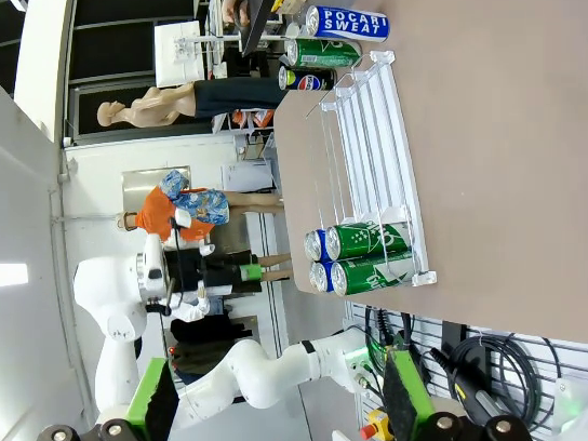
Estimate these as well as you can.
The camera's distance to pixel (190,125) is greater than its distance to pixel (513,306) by 4.3 meters.
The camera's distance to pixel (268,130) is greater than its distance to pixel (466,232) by 3.9 meters.
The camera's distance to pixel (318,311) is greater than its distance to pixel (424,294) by 3.1 meters.
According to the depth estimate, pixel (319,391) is 4.2 meters from the camera.
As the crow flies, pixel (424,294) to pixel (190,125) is 4.5 meters.
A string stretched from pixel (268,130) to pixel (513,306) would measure 4.2 meters.
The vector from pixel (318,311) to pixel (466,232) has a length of 3.3 meters.
